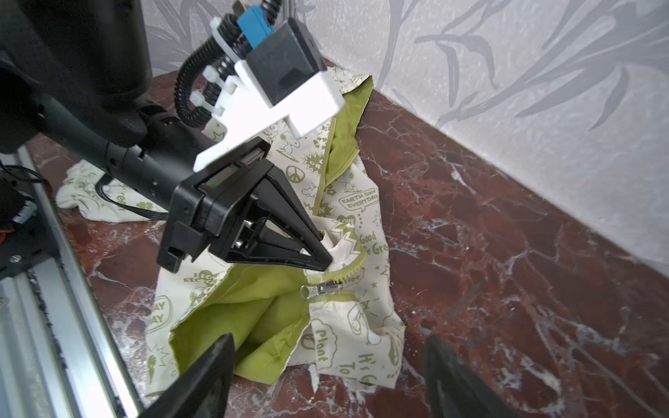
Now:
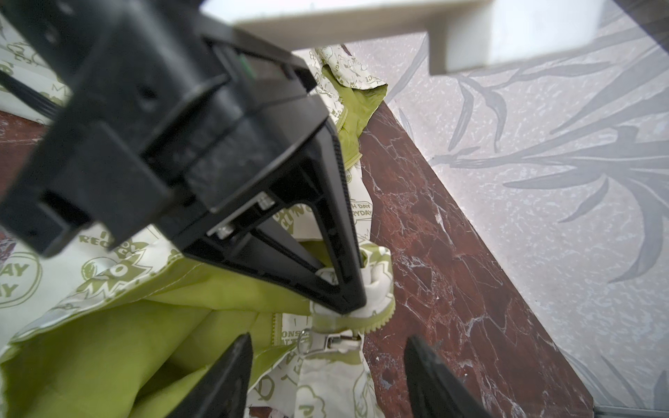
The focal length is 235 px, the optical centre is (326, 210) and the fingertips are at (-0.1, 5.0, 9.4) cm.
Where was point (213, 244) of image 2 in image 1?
[236, 252]
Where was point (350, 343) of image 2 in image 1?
[334, 288]
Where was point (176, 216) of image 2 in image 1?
[215, 243]
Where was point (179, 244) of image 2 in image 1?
[223, 258]
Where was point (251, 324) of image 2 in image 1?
[302, 304]
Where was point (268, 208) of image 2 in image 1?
[251, 226]
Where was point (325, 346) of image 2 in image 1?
[318, 292]
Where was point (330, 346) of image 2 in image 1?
[321, 292]
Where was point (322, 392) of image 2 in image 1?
[328, 321]
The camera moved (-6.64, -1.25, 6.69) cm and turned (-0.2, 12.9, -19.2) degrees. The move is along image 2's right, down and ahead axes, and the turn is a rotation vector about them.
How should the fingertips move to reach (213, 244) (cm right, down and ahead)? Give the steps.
In image 1: (236, 252)
Lens distortion: small
Without the rotation = (236, 252) rotated by (0.2, -12.9, 19.2) degrees = (159, 211)
Disparity in x = 159 - 213 = -54 px
Pixels from centre = 159 - 326 = -167 px
Depth = (focal length * move right - pixels from centre * move ahead) / disparity = (235 * (-6.64) - (-167) * 6.69) / (-54) = (-1560.4 - (-1117.23)) / (-54) = -443.17 / (-54) = 8.2 cm
Right of the camera = (x - centre x) * depth / focal length = (213 - 326) * 8.2 / 235 = -3.9 cm
Down from the camera = (y - centre y) * depth / focal length = (244 - 210) * 8.2 / 235 = 1.2 cm
Offset = (right, down, depth) - fingertips = (-3.9, 1.2, 8.2) - (-0.1, 5.0, 9.4) = (-3.8, -3.8, -1.2) cm
Between the fingers? no
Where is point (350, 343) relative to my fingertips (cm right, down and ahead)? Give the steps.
In image 1: (334, 288)
Lens distortion: small
Without the rotation = (334, 288) rotated by (0.2, -12.9, 19.2) degrees = (254, 279)
Disparity in x = 254 - 350 = -96 px
Pixels from centre = 254 - 326 = -72 px
Depth = (focal length * move right - pixels from centre * move ahead) / disparity = (235 * (-6.64) - (-72) * 6.69) / (-96) = (-1560.4 - (-481.68)) / (-96) = -1078.72 / (-96) = 11.2 cm
Right of the camera ~ 1.1 cm
Down from the camera ~ 6.0 cm
Offset = (right, down, depth) - fingertips = (1.1, 6.0, 11.2) - (-0.1, 5.0, 9.4) = (1.2, 1.0, 1.8) cm
Between the fingers? maybe
